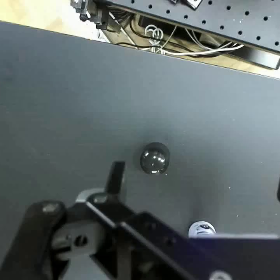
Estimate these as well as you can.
[request] What's the camera-distance offset of the counter located at column 17, row 108 beyond the spot at pixel column 216, row 258?
[reply] In this image, the counter located at column 17, row 108 is behind the spot at pixel column 216, row 258 by roughly 48.1 centimetres.
[request] Camera-to-spot at pixel column 143, row 107 range?
[reply] In camera coordinates, the spot at pixel column 143, row 107 has a depth of 52.1 centimetres.
[request] State how much farther from the camera the spot at pixel column 16, row 164 is than the spot at pixel column 143, row 216.
[reply] Behind the spot at pixel column 143, row 216, at a greater camera distance, sits the spot at pixel column 16, row 164, by 49.0 centimetres.
